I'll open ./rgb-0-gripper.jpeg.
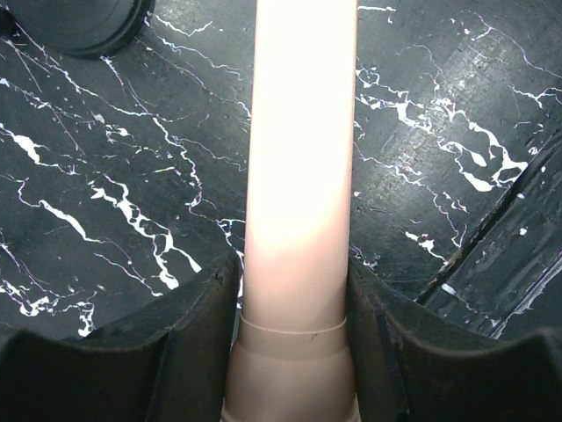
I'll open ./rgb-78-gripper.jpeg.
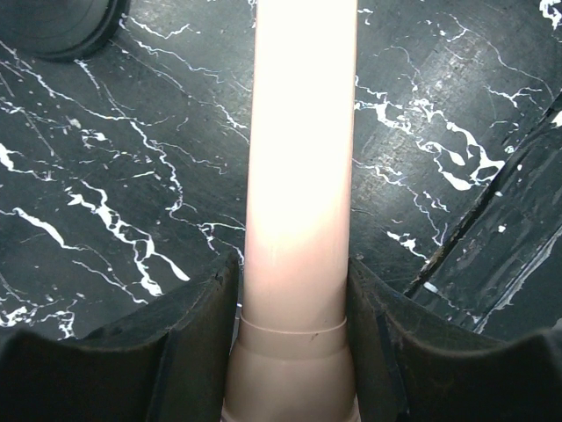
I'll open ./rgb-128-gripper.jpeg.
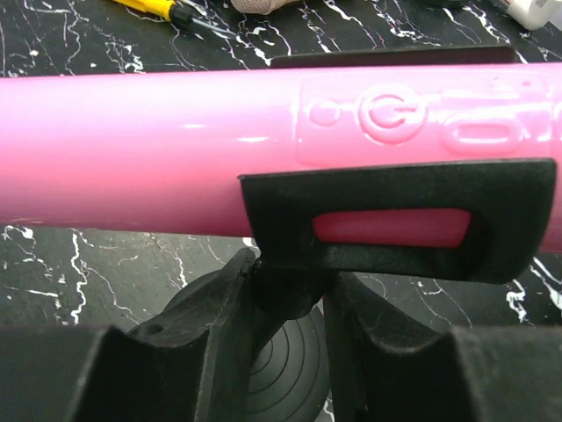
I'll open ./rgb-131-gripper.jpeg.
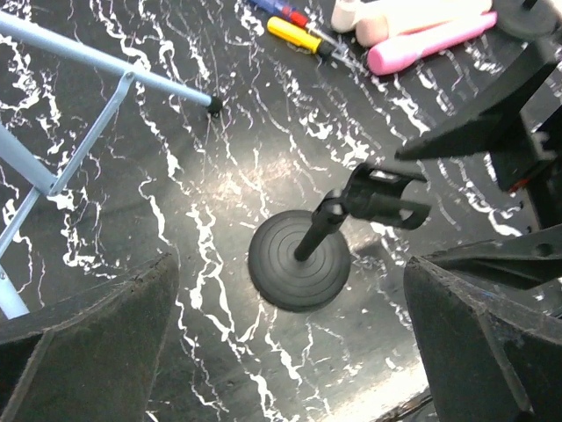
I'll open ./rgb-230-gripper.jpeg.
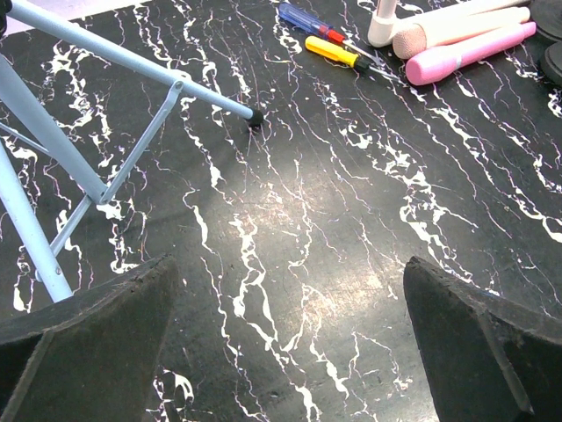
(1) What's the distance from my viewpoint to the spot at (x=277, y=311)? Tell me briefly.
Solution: Estimated at 38.8 centimeters.
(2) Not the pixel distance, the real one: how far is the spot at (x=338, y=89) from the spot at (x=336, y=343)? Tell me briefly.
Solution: Around 33.9 centimeters.
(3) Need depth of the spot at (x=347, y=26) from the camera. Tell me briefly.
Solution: Somewhere near 58.8 centimeters.
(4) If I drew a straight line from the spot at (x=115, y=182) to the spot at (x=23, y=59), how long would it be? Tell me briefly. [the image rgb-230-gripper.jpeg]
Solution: Estimated: 31.9 centimeters.
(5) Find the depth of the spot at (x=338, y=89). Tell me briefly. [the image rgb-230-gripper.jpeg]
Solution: 52.8 centimeters from the camera.
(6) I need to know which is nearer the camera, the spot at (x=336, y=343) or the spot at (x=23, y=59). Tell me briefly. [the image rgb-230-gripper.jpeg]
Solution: the spot at (x=336, y=343)
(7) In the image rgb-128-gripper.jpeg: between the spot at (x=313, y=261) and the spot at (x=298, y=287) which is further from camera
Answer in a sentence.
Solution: I think the spot at (x=298, y=287).
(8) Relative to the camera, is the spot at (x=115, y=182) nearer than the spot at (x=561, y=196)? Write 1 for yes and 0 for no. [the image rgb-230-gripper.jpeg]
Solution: 1
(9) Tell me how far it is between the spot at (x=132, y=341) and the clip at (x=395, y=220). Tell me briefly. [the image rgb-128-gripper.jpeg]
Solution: approx 4.1 centimeters
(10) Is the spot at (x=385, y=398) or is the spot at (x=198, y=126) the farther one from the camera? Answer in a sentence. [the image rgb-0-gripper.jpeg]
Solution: The spot at (x=198, y=126) is further away.
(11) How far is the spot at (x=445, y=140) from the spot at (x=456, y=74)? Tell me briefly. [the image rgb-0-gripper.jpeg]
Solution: Looks like 5.0 centimeters.
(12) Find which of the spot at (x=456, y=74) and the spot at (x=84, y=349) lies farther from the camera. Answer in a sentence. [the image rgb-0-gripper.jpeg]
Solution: The spot at (x=456, y=74) lies farther out.
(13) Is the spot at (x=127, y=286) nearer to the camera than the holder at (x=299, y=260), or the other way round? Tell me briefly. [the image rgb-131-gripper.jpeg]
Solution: the spot at (x=127, y=286)
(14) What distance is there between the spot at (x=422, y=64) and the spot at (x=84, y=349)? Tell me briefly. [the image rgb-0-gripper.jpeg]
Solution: Roughly 30.3 centimeters.
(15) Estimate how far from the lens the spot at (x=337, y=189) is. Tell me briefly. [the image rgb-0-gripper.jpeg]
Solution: Somewhere near 11.3 centimeters.
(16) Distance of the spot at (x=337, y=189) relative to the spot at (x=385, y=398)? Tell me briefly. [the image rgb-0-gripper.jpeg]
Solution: Somewhere around 5.8 centimeters.
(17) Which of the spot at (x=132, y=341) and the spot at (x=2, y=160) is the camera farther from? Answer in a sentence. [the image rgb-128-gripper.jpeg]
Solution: The spot at (x=2, y=160) is further.
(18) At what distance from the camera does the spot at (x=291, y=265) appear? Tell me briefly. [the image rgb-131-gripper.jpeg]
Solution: About 41.7 centimeters.
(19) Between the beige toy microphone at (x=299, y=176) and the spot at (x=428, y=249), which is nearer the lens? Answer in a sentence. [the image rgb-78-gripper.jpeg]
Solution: The beige toy microphone at (x=299, y=176) is nearer.
